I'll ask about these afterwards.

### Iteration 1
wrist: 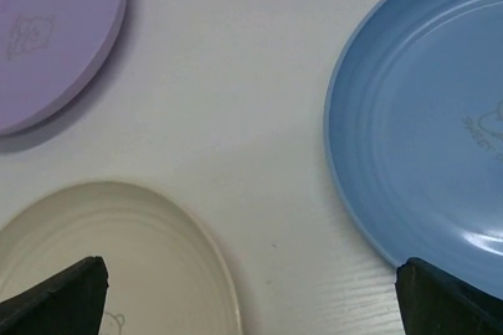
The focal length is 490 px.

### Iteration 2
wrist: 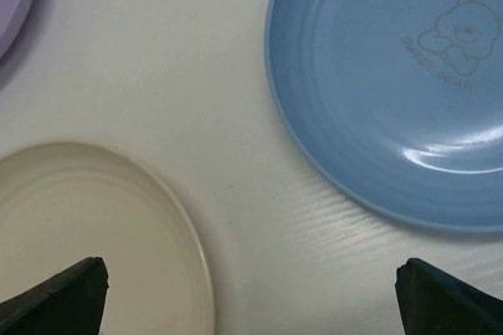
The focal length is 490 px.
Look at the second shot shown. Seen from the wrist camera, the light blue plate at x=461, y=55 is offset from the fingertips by 10.7cm right.

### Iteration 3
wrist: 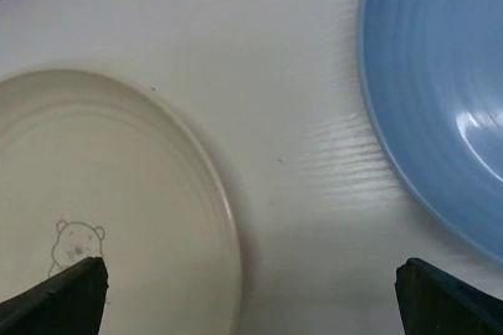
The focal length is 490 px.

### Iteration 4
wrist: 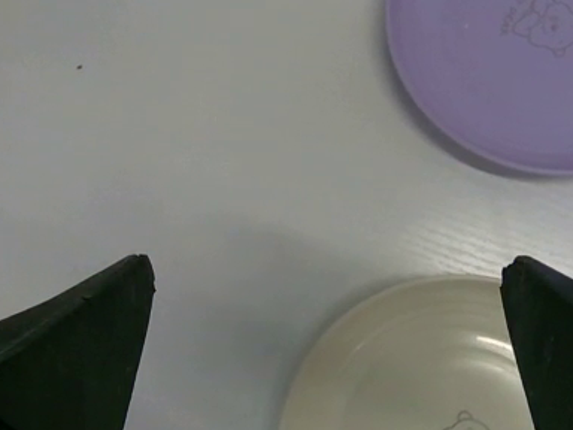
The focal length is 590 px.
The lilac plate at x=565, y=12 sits 28.2cm from the gripper's fingertips.
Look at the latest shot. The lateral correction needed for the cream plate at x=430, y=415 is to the right.
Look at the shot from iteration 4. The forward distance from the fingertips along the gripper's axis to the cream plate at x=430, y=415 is 3.5cm.
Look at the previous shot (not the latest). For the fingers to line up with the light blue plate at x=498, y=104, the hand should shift 10.1cm right.
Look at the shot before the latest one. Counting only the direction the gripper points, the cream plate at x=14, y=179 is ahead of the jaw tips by 10.1cm.
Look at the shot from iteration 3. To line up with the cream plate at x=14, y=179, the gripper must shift left.
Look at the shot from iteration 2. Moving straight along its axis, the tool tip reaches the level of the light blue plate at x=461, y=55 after 13.3cm.
